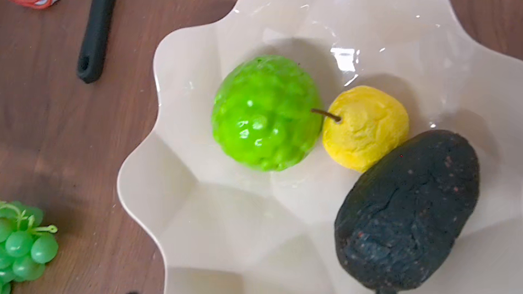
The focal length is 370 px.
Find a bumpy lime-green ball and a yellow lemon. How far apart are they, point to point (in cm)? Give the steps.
Bumpy lime-green ball: pixel (266, 122), depth: about 22.0 cm
Yellow lemon: pixel (365, 129), depth: about 21.6 cm
Offset in the image plane: about 5.8 cm
Depth offset = 22.0 - 21.6 = 0.4 cm
Distance = sqrt(offset in the image plane^2 + depth offset^2) = sqrt(5.8^2 + 0.4^2) = 5.8 cm
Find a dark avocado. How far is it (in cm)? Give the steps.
Pixel: (409, 202)
Opposite edges: (360, 281), (457, 134)
Size in the image = sqrt((457 - 360)^2 + (281 - 134)^2) = 176 px
Actual size: about 8.7 cm
Depth = focal length * actual size / size in the image = 370 * 8.7 / 176 = 18.3 cm
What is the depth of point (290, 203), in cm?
27.1
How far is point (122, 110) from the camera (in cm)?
35.2
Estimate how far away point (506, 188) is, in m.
0.195
